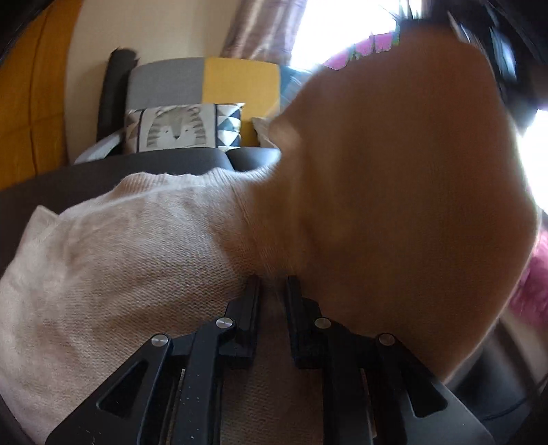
[INFO] pixel column 242, row 143 range from camera: 0.904 m.
[INFO] depth of pixel column 107, row 211: 0.145 m.
[INFO] spatial distance pixel column 242, row 143 to pixel column 250, row 323: 0.924 m.
[INFO] pixel column 141, row 82 / pixel column 107, row 211 distance: 0.937 m.
[INFO] pixel column 141, row 82 distance from viewpoint: 0.664 m.
[INFO] pixel column 104, row 136 or pixel column 239, row 233 farther away: Pixel column 104, row 136.
